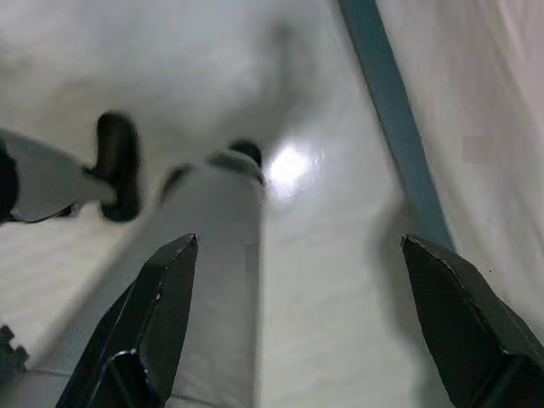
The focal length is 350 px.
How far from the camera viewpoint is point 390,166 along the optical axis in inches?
23.25

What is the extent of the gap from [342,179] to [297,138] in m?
0.108

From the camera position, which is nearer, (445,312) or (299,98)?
(445,312)

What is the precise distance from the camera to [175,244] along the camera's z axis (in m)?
0.103

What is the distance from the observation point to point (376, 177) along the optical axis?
0.597 metres

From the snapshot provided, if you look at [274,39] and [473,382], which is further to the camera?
[274,39]

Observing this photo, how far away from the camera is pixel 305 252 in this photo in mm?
635

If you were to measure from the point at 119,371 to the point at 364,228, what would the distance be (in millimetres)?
590

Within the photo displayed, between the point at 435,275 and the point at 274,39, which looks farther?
the point at 274,39

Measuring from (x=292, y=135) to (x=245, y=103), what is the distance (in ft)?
0.313

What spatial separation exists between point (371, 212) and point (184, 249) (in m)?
0.553

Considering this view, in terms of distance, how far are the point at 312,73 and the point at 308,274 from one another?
359mm

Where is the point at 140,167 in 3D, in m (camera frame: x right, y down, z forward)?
(-0.230, -0.057, 0.603)

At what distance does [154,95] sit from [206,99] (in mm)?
88

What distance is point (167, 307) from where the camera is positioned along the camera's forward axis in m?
0.082

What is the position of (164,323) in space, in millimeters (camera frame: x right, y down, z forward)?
(-25, 29, 81)

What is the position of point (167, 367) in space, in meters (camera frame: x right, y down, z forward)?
(-0.025, 0.040, 0.081)

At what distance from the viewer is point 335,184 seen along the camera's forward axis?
60.2cm

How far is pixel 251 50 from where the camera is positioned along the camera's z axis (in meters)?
0.559

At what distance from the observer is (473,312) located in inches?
2.94

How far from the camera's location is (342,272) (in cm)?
65.0
